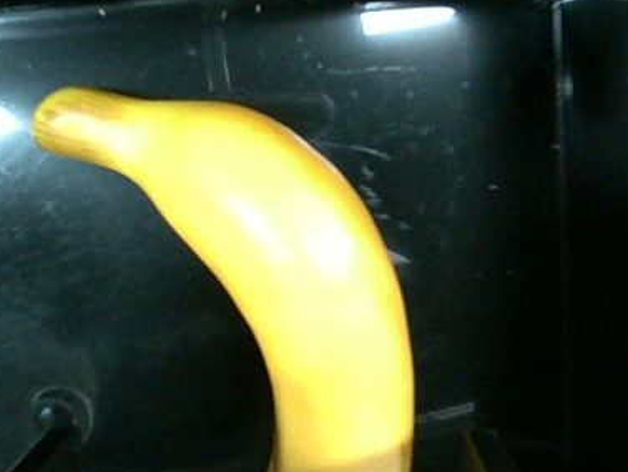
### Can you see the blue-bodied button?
No

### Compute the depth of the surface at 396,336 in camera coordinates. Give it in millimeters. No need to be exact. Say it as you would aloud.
One hundred thirty-nine millimetres

